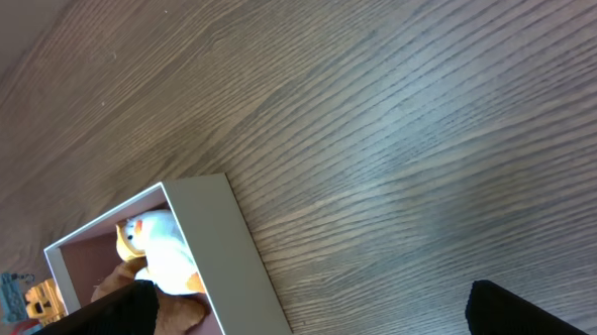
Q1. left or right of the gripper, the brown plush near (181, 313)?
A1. left

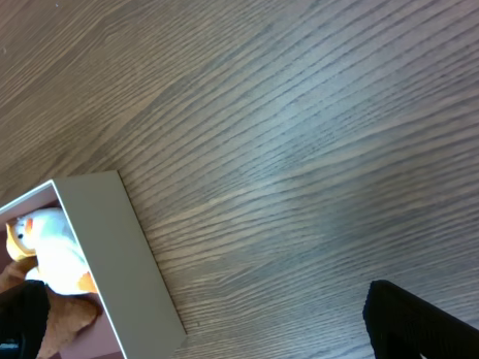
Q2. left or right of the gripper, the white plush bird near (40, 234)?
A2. left

